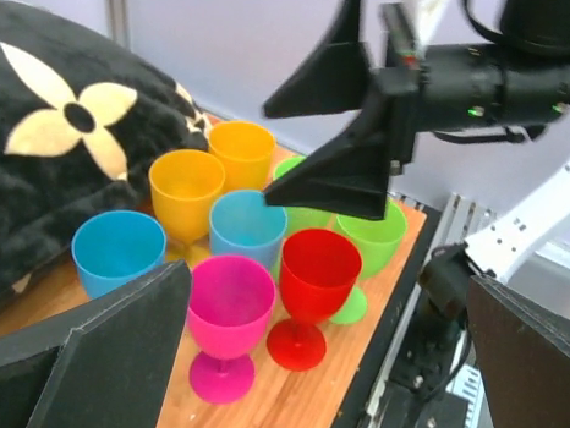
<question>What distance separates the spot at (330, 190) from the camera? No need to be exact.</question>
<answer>30 cm.</answer>
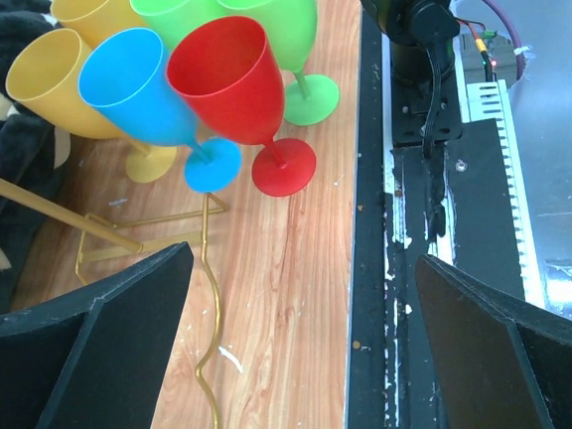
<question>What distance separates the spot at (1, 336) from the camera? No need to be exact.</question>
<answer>6 cm.</answer>
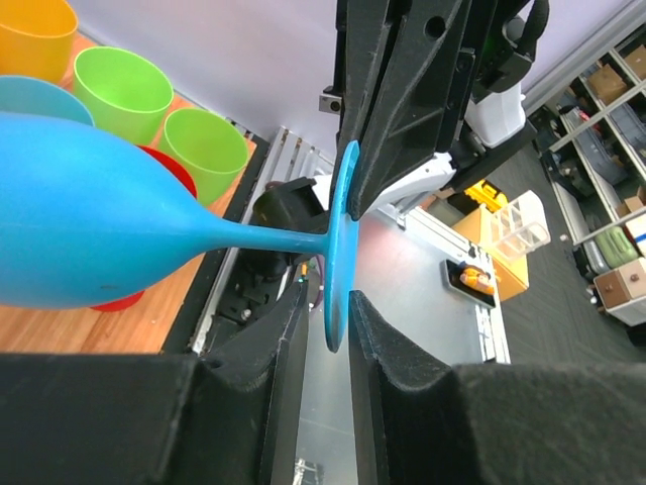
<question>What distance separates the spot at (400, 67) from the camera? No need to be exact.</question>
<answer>15 cm.</answer>
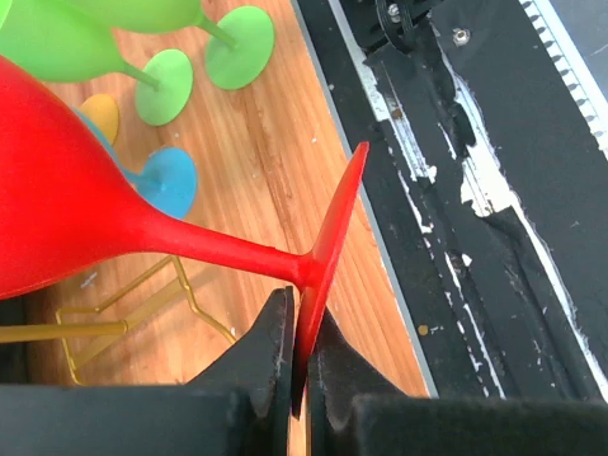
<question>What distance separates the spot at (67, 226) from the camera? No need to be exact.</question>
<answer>12 cm.</answer>
